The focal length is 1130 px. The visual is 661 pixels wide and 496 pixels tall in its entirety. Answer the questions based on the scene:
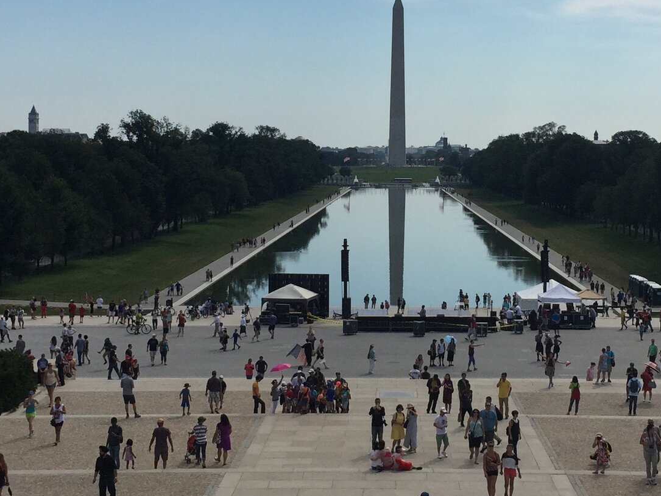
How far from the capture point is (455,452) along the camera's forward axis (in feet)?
79.7

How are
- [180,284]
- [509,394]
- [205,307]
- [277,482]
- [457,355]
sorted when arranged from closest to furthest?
[277,482], [509,394], [457,355], [205,307], [180,284]

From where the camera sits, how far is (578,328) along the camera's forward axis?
45.5 m

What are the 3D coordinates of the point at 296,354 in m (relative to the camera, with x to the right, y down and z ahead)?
(-1.11, 3.58, 38.36)

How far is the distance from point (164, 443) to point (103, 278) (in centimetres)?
5060

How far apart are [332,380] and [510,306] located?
19793 mm

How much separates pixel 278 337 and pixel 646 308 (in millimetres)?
15184

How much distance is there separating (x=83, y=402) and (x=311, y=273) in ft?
106

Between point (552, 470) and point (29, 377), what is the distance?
15.4m

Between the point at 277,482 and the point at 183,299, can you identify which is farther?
the point at 183,299

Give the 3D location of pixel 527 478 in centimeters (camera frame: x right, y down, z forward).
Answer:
(380, 442, 2168)

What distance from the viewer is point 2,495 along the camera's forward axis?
20.6m

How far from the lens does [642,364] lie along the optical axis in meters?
37.0

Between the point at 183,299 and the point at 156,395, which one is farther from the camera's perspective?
the point at 183,299

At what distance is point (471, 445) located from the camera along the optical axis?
23.1 meters

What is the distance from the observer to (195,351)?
1594 inches

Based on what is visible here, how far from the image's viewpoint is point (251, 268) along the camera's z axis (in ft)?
257

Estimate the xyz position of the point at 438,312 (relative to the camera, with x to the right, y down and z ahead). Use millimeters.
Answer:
(4652, 2749, 48335)

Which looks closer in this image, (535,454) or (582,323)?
(535,454)

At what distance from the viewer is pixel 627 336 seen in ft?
142

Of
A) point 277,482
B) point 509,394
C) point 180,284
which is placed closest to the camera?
point 277,482

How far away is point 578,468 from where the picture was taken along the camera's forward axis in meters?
22.6

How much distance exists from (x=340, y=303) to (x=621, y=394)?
2941 centimetres
